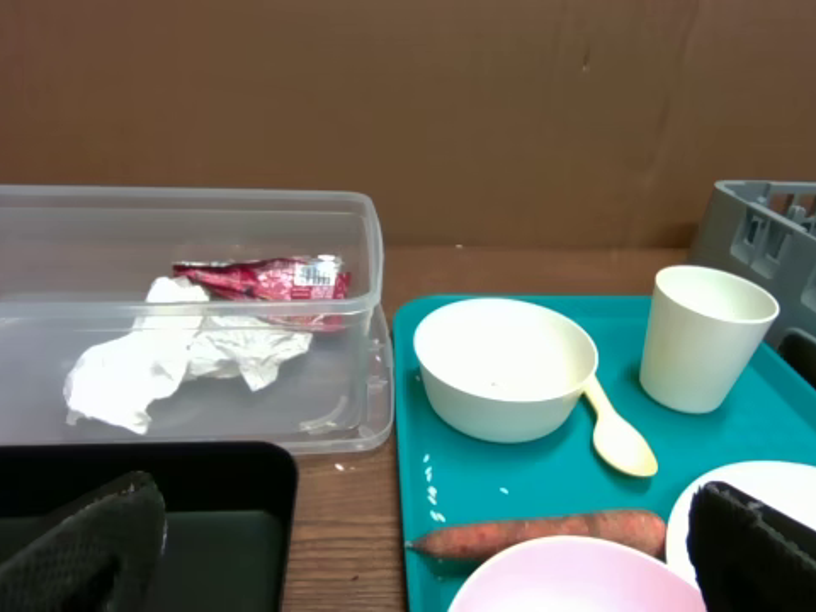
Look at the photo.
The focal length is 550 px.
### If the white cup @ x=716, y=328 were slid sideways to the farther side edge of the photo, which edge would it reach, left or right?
Left.

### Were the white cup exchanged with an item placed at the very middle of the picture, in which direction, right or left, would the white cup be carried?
Left.

